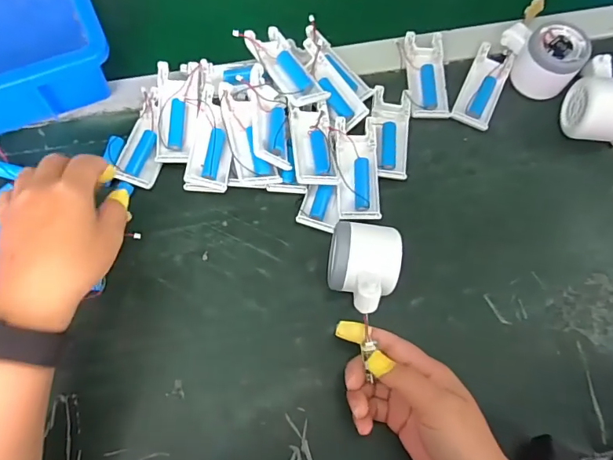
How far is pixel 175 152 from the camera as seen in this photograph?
43.6cm

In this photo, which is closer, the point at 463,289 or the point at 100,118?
the point at 463,289

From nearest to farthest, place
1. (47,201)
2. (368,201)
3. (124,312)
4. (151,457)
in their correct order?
(47,201) → (151,457) → (124,312) → (368,201)

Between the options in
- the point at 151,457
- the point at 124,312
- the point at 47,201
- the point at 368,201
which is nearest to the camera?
the point at 47,201

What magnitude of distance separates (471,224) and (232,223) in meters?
0.23

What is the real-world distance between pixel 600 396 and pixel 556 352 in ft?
0.16

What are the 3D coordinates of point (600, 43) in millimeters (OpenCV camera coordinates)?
(342, -216, 553)

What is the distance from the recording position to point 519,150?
0.48 metres

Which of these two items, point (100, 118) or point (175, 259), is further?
point (100, 118)

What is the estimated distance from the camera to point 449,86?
0.50m

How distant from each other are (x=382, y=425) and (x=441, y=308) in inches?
4.57

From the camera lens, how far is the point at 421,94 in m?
0.49

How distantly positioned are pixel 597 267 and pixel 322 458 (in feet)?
1.03

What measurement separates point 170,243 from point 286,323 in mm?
130

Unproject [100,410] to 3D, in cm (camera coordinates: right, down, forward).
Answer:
(-16.8, 14.7, 35.4)

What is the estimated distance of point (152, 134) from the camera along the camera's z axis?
442mm

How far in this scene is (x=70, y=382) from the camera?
0.36 m

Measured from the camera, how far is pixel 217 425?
0.36 metres

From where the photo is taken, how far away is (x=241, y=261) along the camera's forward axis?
41.3 cm

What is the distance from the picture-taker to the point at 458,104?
0.49 metres

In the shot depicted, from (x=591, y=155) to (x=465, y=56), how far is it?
0.17 metres

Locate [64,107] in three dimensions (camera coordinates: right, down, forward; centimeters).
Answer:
(-23.8, -11.9, 44.5)
